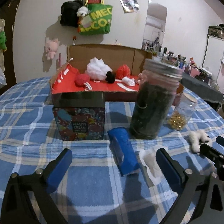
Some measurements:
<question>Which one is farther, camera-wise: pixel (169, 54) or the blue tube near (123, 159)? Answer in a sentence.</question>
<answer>Given pixel (169, 54) and the blue tube near (123, 159), the farther one from the lens is pixel (169, 54).</answer>
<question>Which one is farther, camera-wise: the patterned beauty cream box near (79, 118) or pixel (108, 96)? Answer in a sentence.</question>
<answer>Given the patterned beauty cream box near (79, 118) and pixel (108, 96), the farther one from the lens is pixel (108, 96).</answer>
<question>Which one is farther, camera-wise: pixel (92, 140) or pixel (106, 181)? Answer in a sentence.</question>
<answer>Given pixel (92, 140) and pixel (106, 181), the farther one from the lens is pixel (92, 140).</answer>
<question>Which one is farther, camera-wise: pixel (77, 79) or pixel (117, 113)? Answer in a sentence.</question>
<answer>Given pixel (77, 79) and pixel (117, 113), the farther one from the lens is pixel (77, 79).</answer>
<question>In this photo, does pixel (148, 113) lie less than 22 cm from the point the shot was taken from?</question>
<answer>Yes</answer>
